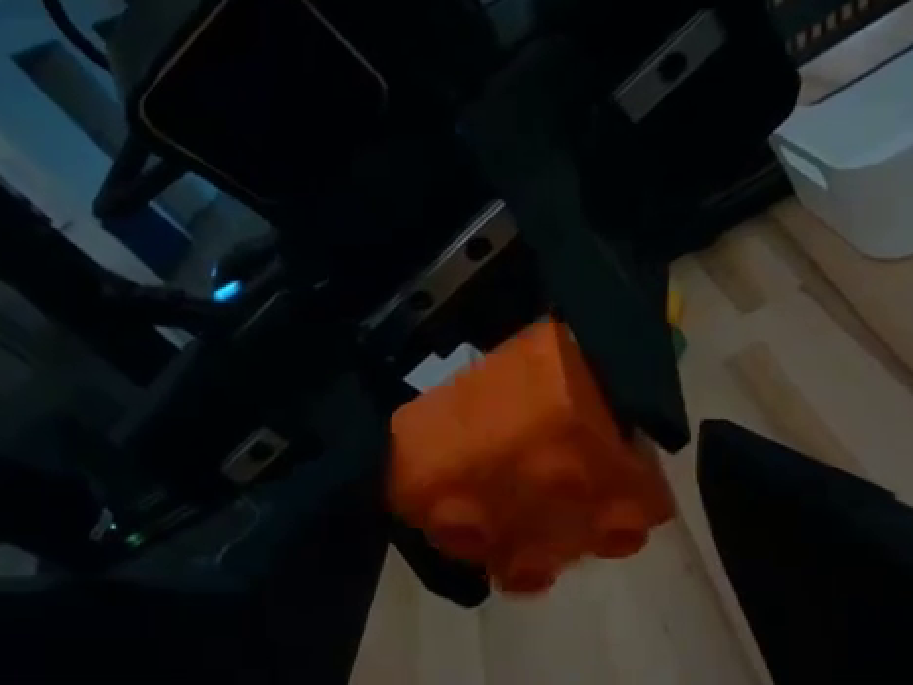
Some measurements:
From the fingertips, the distance to the orange block comes to 0.9 in.
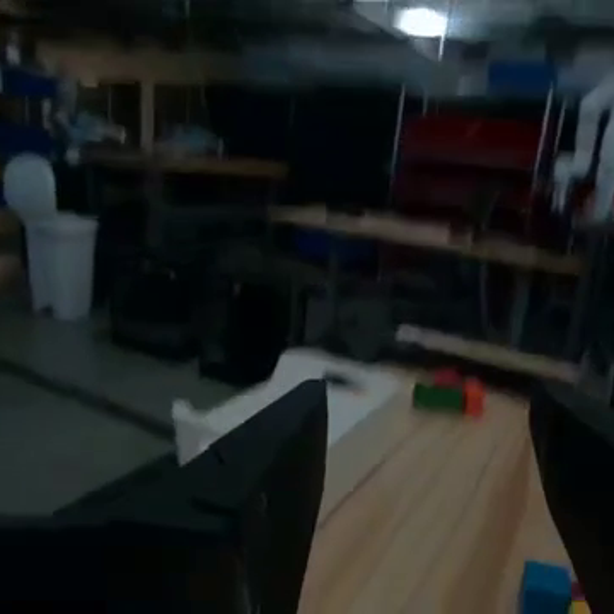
From the fingertips, the distance to the blue block seen at <544, 580> comes to 13.2 in.
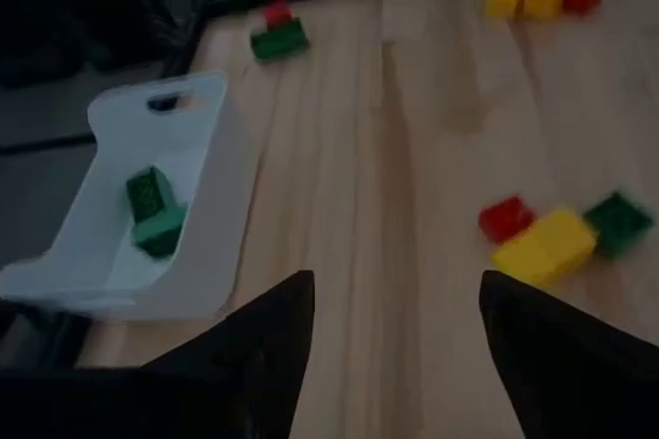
From the fingertips, the distance to the red block seen at <507, 217> comes to 7.5 in.
